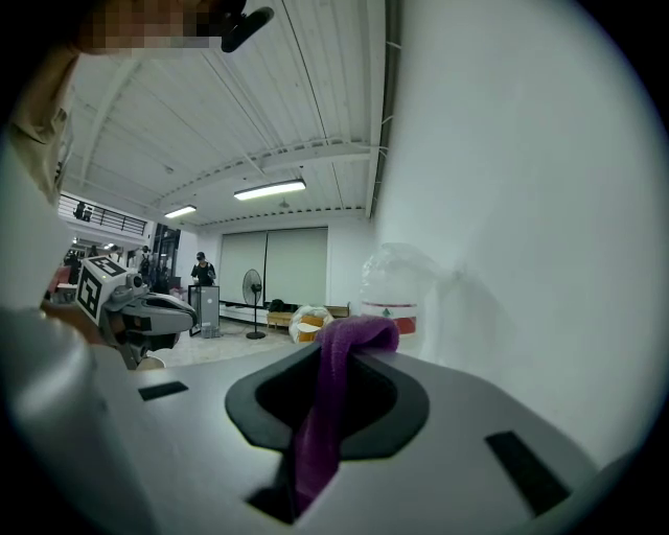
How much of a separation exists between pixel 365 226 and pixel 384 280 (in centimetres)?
328.7

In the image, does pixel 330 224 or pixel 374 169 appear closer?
pixel 374 169

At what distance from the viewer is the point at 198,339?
2340mm

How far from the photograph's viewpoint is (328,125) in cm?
142.2

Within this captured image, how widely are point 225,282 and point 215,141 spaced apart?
4098 millimetres

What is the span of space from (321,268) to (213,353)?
2.830m

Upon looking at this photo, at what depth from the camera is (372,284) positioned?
549 millimetres

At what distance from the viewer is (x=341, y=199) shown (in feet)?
10.427

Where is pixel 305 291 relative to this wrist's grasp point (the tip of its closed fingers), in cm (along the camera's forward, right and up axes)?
(375.4, -70.3, -60.4)

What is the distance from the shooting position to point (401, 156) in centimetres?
102.0

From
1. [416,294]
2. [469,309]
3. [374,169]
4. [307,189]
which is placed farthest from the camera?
[307,189]

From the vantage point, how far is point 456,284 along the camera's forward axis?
452mm

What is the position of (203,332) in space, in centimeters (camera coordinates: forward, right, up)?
(247.1, -262.1, -136.7)

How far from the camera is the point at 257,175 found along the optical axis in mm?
2208

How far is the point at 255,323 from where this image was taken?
125.71 inches

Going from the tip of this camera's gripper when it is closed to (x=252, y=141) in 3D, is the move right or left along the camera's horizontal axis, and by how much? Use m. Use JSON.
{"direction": "left", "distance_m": 1.030}

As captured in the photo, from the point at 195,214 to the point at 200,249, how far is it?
150.1cm

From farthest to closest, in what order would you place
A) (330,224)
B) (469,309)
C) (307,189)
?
(330,224) > (307,189) > (469,309)

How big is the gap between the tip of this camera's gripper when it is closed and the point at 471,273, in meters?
0.489

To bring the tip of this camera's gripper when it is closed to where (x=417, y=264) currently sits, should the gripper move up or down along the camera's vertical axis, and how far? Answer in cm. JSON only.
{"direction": "up", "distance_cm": 5.3}

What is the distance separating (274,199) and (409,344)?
355.9cm

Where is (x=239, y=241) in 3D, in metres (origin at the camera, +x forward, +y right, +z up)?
(4.421, -2.913, 0.707)

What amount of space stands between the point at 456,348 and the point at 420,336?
0.128 meters

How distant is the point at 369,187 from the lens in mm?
2325

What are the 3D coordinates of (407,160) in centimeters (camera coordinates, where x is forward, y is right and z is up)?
(91.7, 50.5, 72.4)

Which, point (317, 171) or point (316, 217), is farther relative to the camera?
point (316, 217)
